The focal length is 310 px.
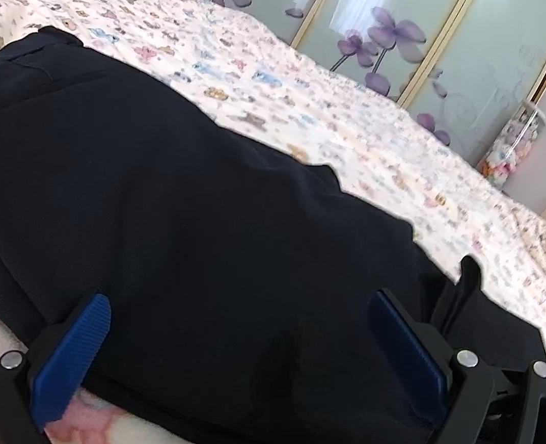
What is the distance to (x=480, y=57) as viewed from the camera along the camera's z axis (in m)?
1.623

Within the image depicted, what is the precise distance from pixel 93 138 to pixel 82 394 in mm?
129

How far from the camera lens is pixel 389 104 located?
1164 mm

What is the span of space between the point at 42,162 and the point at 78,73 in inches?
3.67

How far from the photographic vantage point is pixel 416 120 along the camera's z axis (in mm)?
1987

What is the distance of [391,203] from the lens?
390mm

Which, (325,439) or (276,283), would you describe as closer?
(325,439)

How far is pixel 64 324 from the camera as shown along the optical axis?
0.077 metres

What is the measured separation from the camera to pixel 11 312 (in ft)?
0.272

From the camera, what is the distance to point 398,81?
1.887 meters

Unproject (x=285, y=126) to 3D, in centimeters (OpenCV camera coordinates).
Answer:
(1.8, -12.2, 39.1)

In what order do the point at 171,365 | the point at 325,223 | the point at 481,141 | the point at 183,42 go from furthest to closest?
the point at 481,141, the point at 183,42, the point at 325,223, the point at 171,365

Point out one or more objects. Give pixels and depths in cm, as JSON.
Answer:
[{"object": "cartoon-print blanket", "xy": [292, 98], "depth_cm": 49.7}]

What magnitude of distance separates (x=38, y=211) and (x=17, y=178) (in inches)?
0.86

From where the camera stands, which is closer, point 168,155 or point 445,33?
point 168,155

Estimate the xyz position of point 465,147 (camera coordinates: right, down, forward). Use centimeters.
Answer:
(145.7, -53.3, 198.1)

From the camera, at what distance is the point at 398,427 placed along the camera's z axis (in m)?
0.127

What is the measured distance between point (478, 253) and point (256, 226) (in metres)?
0.453
